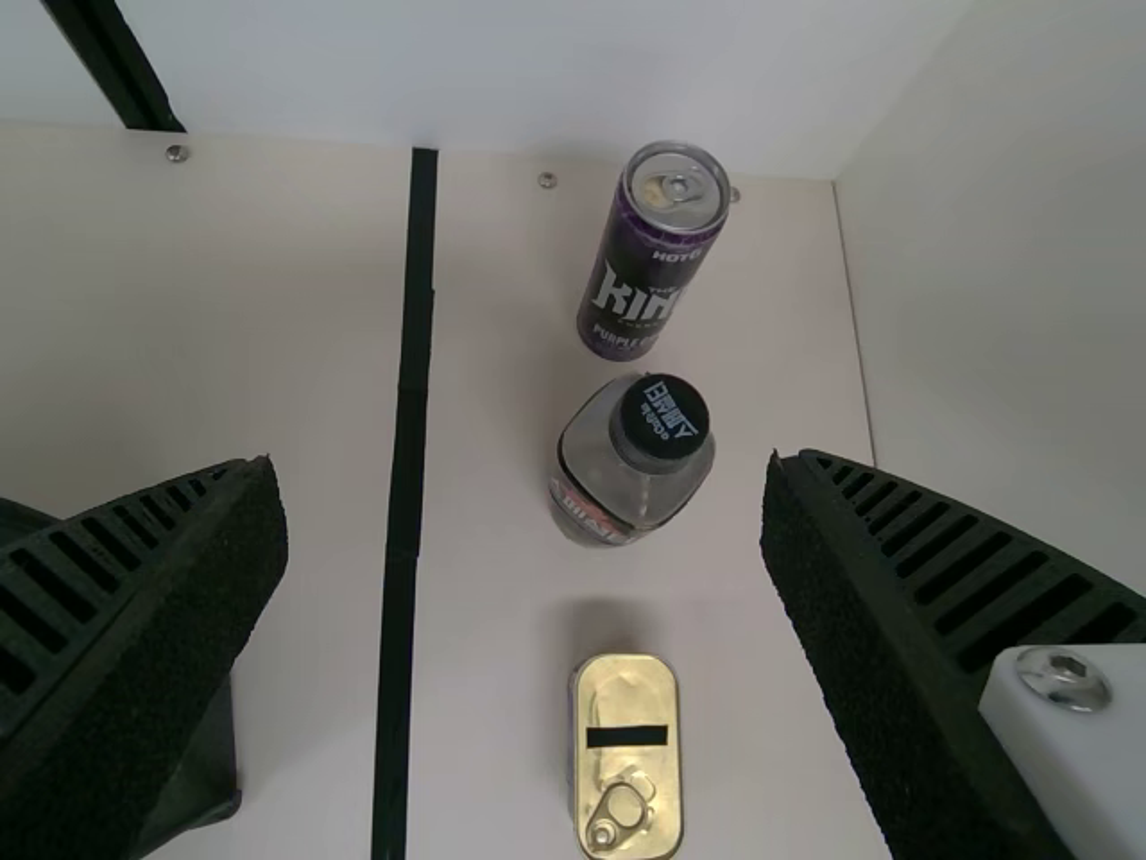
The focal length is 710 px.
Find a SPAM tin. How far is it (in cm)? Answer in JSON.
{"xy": [627, 762], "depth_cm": 35.8}
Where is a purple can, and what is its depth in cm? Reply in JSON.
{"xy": [654, 253], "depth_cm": 35.0}
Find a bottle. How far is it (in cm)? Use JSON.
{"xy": [634, 459], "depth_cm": 29.0}
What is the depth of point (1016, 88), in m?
0.36
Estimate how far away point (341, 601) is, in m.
0.41
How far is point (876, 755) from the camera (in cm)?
7.6
